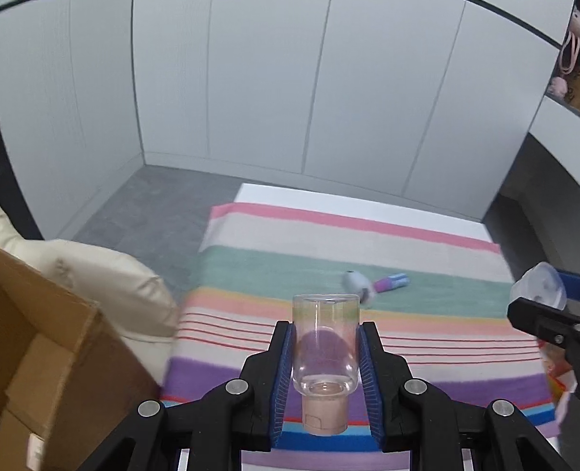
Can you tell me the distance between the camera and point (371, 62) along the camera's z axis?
3.030ft

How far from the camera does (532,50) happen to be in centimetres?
65.1

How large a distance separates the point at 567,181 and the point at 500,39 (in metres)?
1.016

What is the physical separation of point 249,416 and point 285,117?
1.220 m

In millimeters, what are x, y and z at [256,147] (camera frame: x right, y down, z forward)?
(-158, -399, 1288)

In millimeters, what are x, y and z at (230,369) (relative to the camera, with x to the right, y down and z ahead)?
(-73, 154, 314)

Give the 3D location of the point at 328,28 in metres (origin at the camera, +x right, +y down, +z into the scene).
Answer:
(0.115, -0.761, 0.874)

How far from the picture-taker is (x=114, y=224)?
3.707 feet

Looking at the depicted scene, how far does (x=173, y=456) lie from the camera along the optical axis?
0.061 meters

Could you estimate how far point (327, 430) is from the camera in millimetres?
110

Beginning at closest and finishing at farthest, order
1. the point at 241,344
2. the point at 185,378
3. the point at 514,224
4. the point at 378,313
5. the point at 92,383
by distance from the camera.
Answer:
the point at 92,383 < the point at 185,378 < the point at 241,344 < the point at 378,313 < the point at 514,224

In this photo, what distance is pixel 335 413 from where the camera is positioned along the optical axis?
0.107 meters

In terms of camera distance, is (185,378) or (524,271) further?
(524,271)

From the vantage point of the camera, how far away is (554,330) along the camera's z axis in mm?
95

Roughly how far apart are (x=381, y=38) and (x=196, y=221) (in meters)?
1.010

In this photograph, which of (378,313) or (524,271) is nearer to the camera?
(378,313)

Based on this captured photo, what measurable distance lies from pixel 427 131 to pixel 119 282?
114.8cm

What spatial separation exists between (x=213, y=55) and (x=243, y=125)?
1.159 feet

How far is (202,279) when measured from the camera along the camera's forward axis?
0.409 metres

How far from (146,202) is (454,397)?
1345 millimetres

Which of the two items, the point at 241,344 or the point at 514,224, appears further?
the point at 514,224

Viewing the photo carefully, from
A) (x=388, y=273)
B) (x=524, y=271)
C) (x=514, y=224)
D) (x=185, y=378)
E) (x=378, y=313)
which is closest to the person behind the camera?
(x=185, y=378)

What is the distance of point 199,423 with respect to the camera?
60mm
